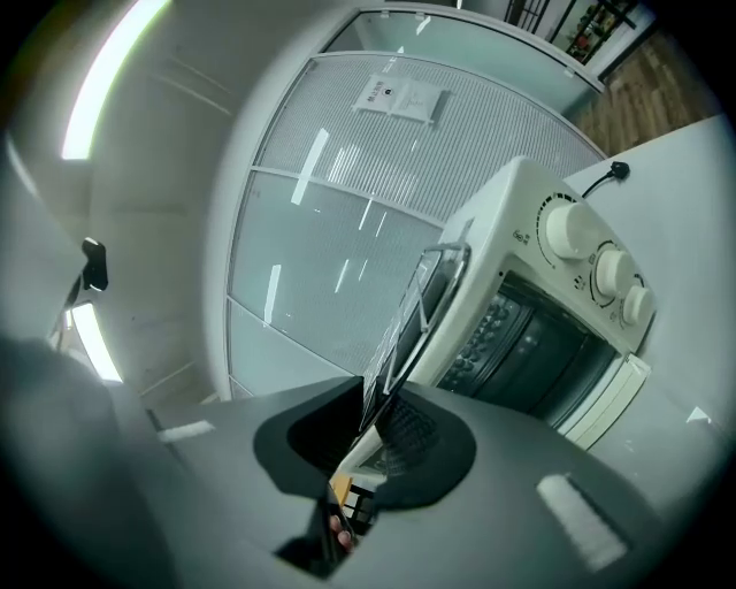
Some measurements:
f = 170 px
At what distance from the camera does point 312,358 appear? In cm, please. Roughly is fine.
117 cm
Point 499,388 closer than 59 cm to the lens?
Yes
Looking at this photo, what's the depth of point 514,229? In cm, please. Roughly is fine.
9 cm
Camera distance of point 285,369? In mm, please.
1284 mm
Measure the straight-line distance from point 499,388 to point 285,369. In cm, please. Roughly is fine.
146 cm
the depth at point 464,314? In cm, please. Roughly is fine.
11 cm
